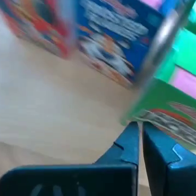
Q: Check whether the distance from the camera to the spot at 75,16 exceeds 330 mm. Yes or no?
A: No.
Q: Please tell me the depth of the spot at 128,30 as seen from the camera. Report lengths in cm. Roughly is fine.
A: Roughly 14 cm.
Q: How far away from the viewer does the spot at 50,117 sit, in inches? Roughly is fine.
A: Looks like 8 in.
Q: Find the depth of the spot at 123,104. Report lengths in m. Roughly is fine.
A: It's roughly 0.22 m from the lens.
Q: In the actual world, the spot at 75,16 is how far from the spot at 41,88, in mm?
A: That's roughly 95 mm.
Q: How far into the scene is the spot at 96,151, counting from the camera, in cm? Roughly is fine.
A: It's roughly 20 cm from the lens.
